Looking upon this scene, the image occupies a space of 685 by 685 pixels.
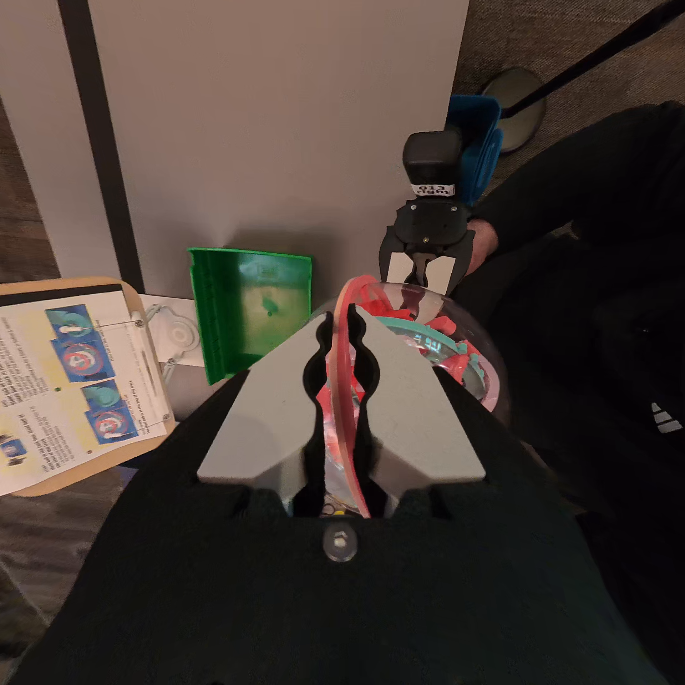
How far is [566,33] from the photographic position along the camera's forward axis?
900 mm

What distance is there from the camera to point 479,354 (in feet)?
0.59

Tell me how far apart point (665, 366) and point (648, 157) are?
0.24 metres

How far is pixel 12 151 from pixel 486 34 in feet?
5.91

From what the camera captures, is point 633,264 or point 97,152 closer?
point 633,264

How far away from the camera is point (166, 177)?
0.53 m

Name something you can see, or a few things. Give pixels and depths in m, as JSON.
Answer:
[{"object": "illustrated sheet", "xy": [74, 381], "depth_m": 0.446}, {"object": "white tabletop", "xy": [259, 130], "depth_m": 0.486}]

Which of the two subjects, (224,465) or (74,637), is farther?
(224,465)

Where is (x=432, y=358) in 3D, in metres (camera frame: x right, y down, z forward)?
(0.054, 0.009, 0.171)

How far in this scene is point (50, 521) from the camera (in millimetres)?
2246

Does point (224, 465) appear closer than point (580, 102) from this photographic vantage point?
Yes

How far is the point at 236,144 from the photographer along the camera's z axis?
19.56 inches

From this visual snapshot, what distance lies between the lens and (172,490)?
0.06 m

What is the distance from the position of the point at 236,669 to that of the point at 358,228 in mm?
568

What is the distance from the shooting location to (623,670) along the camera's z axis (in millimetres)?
39

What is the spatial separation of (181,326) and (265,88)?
0.48 metres

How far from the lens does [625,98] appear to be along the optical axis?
3.135 feet

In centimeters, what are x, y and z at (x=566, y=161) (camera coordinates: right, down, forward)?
(28.3, -22.9, 36.3)
